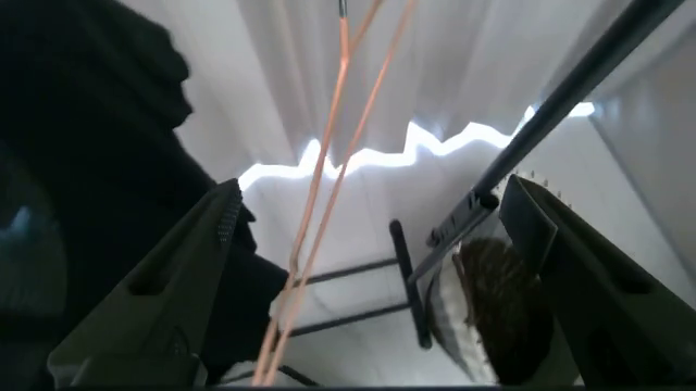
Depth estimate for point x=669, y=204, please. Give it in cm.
114.5 cm

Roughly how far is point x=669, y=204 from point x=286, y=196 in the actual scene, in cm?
129.0 cm

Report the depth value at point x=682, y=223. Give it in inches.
44.0 in

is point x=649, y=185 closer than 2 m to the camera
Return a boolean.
true

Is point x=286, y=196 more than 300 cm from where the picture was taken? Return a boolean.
false

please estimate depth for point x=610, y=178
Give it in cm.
126.0 cm

